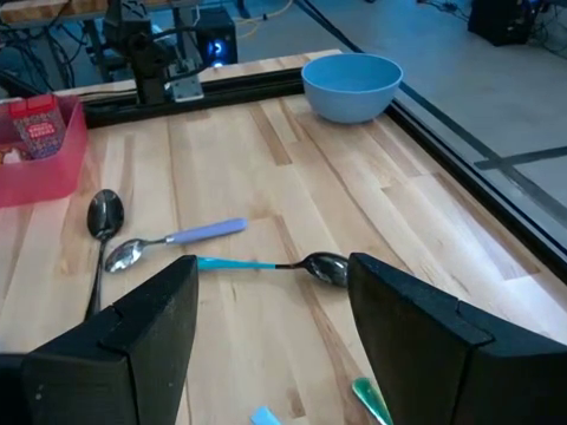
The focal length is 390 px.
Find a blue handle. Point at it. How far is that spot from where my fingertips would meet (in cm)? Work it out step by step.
Where the fingertips would meet: pixel (282, 275), depth ≈ 10.9 cm
Blue handle: pixel (235, 224), depth ≈ 44.0 cm
Forward = object depth - fingertip depth = 44.0 - 10.9 = 33.1 cm
Right of the fingertips ≈ -2.1 cm
Down from the fingertips ≈ -0.2 cm
Total distance = sqrt(forward^2 + right^2 + down^2) = sqrt(33.1^2 + (-2.1)^2 + (-0.2)^2) = 33.2 cm
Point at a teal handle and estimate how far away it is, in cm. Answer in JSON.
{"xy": [208, 263], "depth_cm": 39.6}
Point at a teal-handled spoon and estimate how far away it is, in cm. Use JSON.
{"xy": [324, 265], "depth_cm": 37.3}
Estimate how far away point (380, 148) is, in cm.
54.9
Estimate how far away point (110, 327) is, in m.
0.066
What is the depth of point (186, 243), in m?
0.433
